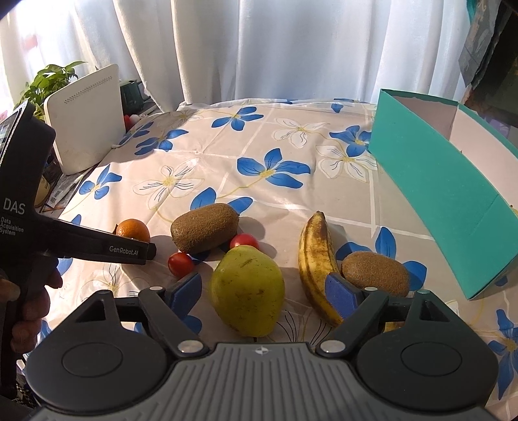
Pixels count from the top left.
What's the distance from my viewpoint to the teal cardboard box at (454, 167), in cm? I'd estimate 18.6 centimetres.
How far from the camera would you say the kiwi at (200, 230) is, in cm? Maybe 22.6 centimetres.
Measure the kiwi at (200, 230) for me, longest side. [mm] Best guess, 70 millimetres.
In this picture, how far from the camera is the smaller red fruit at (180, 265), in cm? The depth is 21.8 centimetres.
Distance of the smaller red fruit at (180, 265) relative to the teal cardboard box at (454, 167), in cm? My estimate is 29.3 centimetres.
